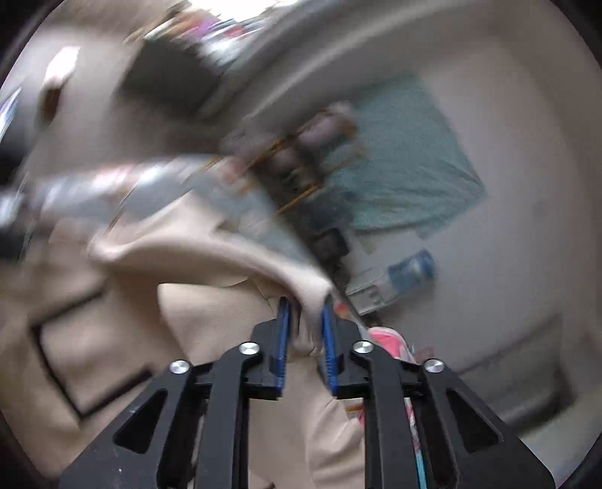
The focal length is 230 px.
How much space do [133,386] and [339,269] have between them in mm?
1915

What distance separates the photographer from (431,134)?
153.9 cm

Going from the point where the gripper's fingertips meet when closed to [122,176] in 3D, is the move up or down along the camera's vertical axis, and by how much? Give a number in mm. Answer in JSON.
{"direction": "up", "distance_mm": 144}

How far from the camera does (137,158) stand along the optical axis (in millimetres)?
796

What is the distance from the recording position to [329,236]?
168.8cm

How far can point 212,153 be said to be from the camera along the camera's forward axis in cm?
129.1

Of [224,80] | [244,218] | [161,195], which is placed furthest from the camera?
[224,80]

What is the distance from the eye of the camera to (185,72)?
0.881 meters

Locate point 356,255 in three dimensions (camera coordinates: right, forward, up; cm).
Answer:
(44.1, 201.2, -7.0)

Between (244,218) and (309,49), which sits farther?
(309,49)

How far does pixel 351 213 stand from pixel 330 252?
0.419 m

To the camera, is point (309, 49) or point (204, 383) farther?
point (309, 49)

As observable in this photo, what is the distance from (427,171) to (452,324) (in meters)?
1.444

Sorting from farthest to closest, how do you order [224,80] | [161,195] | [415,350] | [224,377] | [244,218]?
[415,350]
[224,80]
[244,218]
[161,195]
[224,377]

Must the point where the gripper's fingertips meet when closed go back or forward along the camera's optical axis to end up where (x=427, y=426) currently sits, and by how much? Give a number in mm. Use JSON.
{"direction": "back", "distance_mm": 79}

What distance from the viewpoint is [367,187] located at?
1847 mm

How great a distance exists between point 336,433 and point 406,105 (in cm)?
210.0

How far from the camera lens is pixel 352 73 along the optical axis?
140.1cm

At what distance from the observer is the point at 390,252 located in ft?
6.255

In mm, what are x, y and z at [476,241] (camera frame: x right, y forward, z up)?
(1460, 1599, 48)

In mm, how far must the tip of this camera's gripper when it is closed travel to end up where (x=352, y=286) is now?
1861

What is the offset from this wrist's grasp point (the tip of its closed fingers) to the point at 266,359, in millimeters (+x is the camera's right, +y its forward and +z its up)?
(-16, -49, -6)

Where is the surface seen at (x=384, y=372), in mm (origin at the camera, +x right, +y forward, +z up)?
(27, 68, -43)

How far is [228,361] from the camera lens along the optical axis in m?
0.074

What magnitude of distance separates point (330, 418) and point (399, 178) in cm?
181.1

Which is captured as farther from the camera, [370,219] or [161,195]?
[370,219]

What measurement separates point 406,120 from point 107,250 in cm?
203.7
